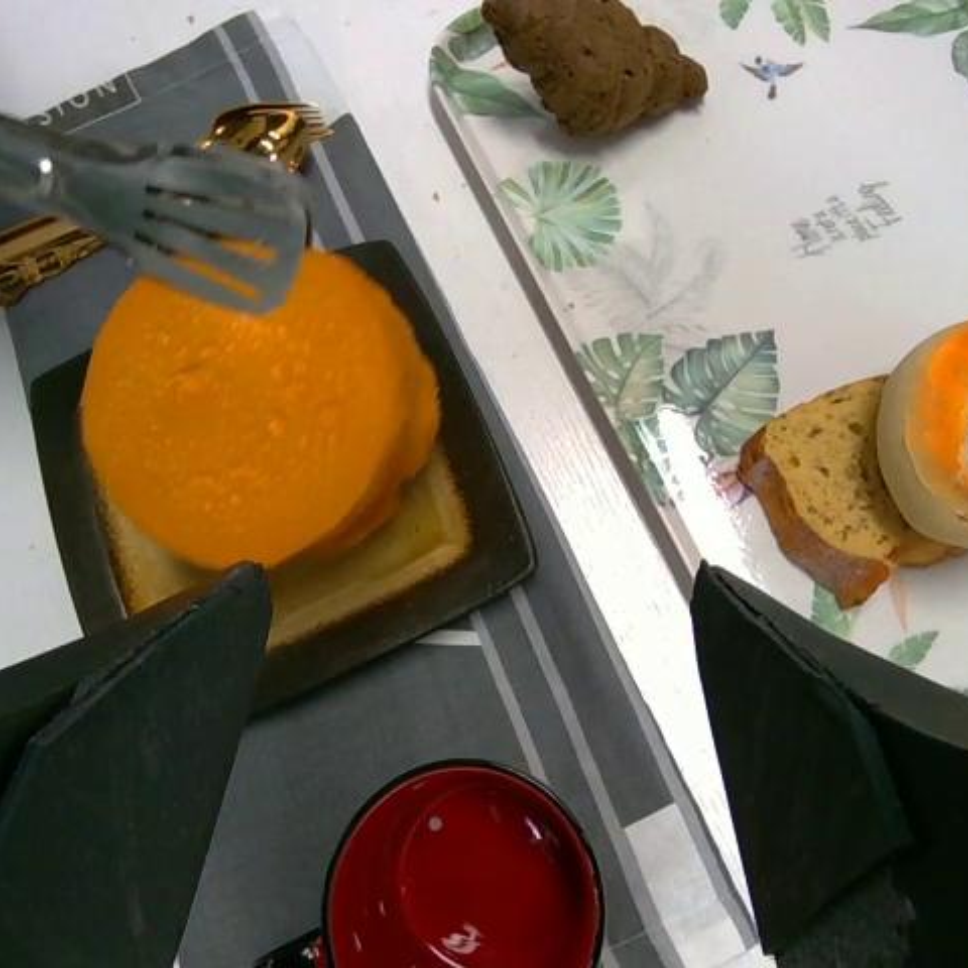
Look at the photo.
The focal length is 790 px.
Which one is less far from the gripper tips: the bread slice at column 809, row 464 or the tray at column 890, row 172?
The bread slice

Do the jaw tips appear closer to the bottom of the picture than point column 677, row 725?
No

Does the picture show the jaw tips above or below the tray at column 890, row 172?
Below

